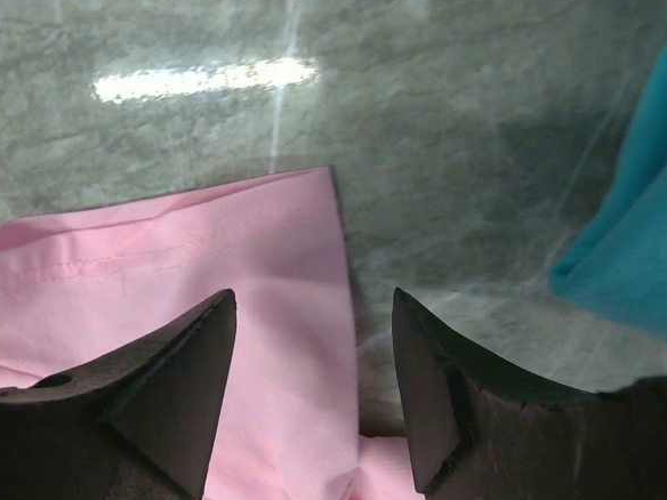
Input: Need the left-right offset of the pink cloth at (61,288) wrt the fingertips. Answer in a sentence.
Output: The off-center distance of the pink cloth at (61,288) from the gripper centerline is 10.2 centimetres to the left.
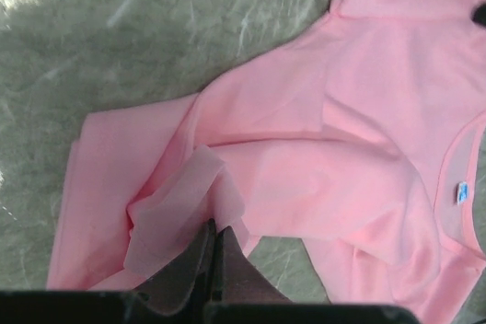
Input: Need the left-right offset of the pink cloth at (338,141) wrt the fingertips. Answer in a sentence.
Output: The off-center distance of the pink cloth at (338,141) from the gripper centerline is 8.5 centimetres to the right.
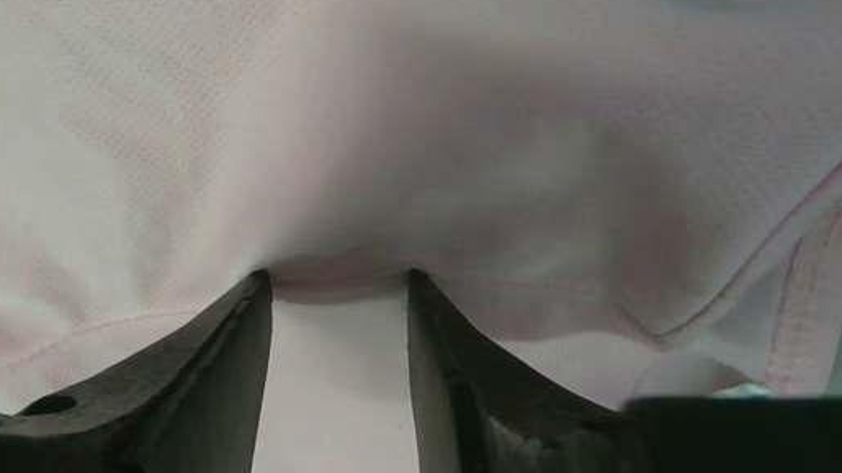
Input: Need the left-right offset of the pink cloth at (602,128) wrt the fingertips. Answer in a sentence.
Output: The off-center distance of the pink cloth at (602,128) from the gripper centerline is 5.2 centimetres to the right.
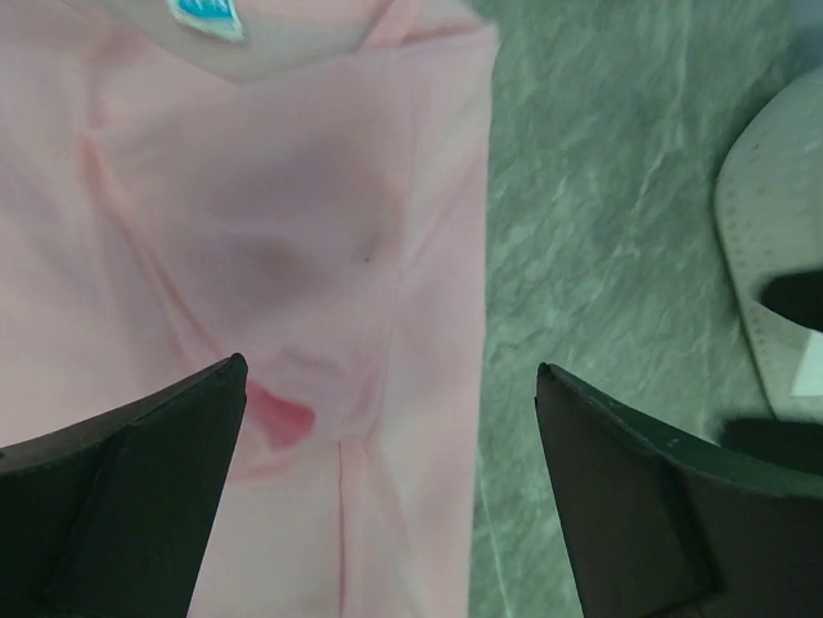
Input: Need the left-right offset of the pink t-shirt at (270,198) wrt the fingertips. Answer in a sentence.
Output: The off-center distance of the pink t-shirt at (270,198) from the gripper centerline is 5.5 centimetres to the left.
